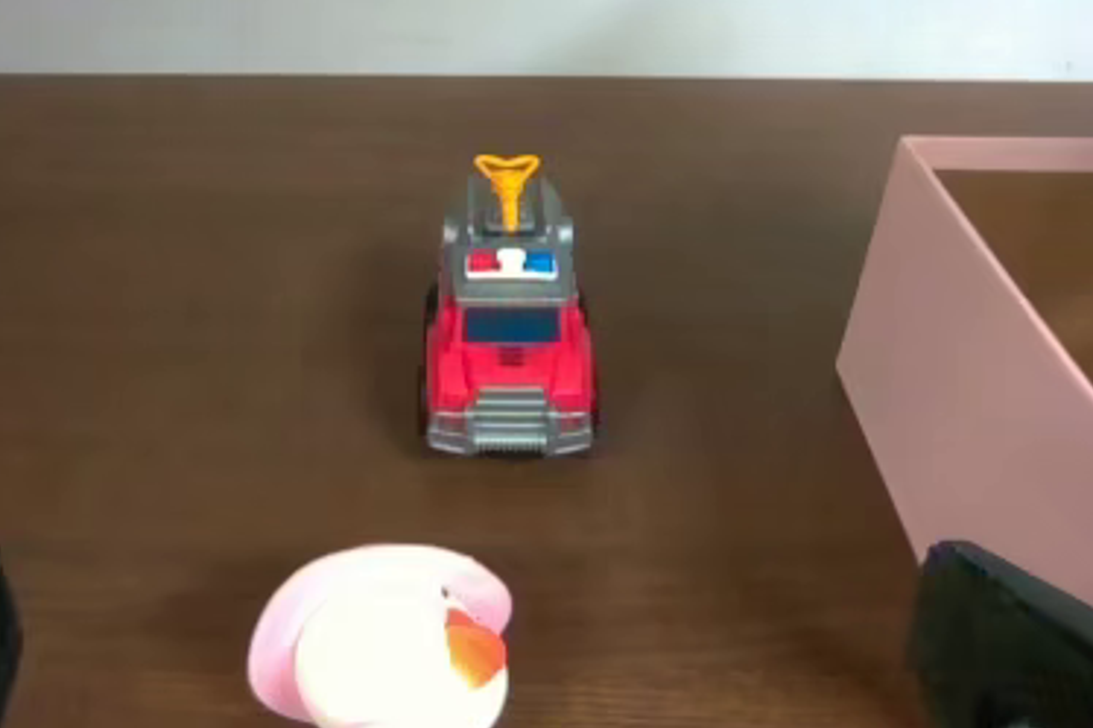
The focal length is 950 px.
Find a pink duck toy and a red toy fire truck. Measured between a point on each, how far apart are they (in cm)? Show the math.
Pink duck toy: at (381, 650), depth ≈ 22.9 cm
Red toy fire truck: at (509, 372), depth ≈ 32.5 cm
Gap across the image ≈ 6.6 cm
Depth gap = 32.5 - 22.9 = 9.6 cm
Total distance = √(gap across the image² + depth gap²) = √(6.6² + 9.6²) = 11.6 cm
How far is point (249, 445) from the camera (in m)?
0.349
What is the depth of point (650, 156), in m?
0.534
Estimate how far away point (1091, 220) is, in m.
0.334
